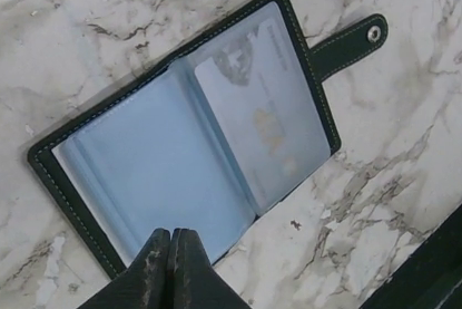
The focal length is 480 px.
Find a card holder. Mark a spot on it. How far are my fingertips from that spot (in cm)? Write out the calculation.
Where the fingertips would meet: pixel (175, 239), depth ≈ 14.9 cm
Card holder: pixel (199, 145), depth ≈ 23.3 cm
Forward = object depth − fingertip depth = 23.3 − 14.9 = 8.4 cm
Right of the fingertips ≈ 0.7 cm
Down from the fingertips ≈ -3.5 cm
Straight-line distance = √(forward² + right² + down²) = √(8.4² + 0.7² + (-3.5)²) = 9.1 cm
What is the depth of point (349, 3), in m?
0.29
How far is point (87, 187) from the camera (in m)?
0.21
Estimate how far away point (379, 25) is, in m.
0.29
